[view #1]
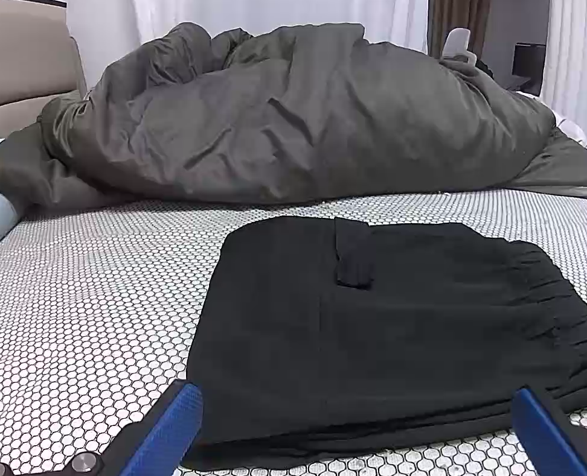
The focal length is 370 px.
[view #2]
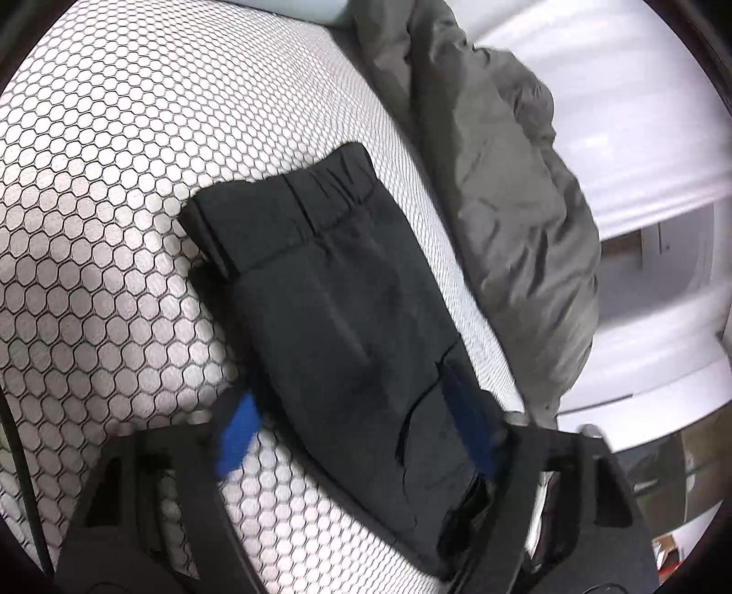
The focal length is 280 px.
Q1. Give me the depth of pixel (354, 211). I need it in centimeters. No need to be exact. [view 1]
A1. The range from the camera to pixel (354, 211) is 59 centimetres.

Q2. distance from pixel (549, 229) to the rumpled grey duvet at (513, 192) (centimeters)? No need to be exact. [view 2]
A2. A string stretched from pixel (549, 229) to the rumpled grey duvet at (513, 192) would measure 15 centimetres.

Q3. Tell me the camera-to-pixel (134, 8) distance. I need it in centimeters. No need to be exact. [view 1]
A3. Pixel (134, 8) has a depth from the camera of 148 centimetres.

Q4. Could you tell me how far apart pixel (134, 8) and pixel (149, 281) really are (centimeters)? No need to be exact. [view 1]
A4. The straight-line distance between pixel (134, 8) and pixel (149, 281) is 173 centimetres.

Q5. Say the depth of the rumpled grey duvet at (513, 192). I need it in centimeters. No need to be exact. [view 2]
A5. The rumpled grey duvet at (513, 192) lies at roughly 46 centimetres from the camera.

